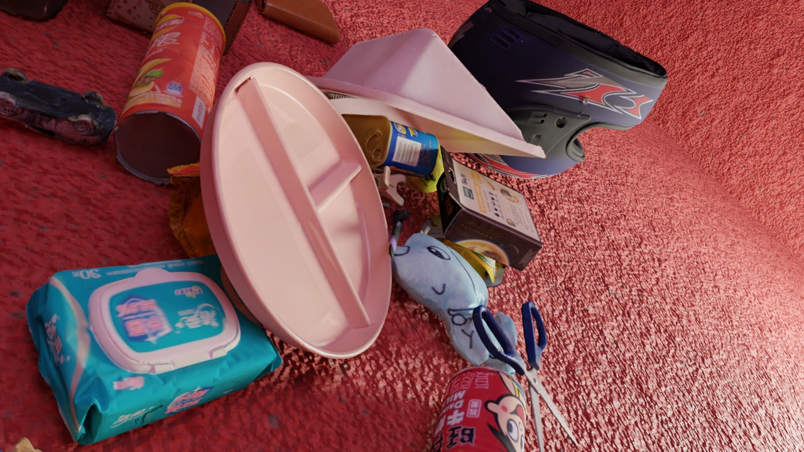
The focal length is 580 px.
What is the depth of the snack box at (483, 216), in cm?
64.8
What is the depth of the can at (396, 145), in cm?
66.0
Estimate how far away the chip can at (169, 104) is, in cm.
53.1
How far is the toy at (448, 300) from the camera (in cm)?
56.7
